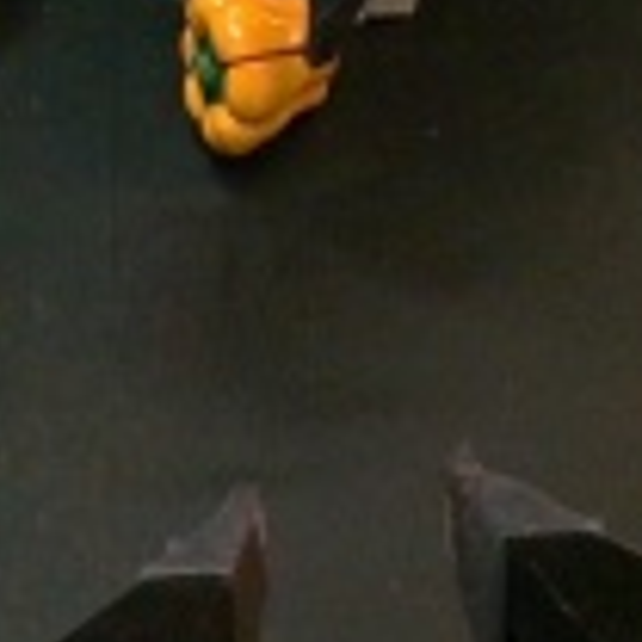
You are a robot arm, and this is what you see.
- distance from camera to the spot at pixel [317, 404]: 0.384 m.
- distance from camera to the spot at pixel [361, 138]: 0.453 m.
- the spot at pixel [311, 429] distance from viewpoint: 0.378 m.
- the spot at pixel [638, 188] z distance from camera: 0.452 m.
- camera range to the spot at pixel [589, 101]: 0.477 m.
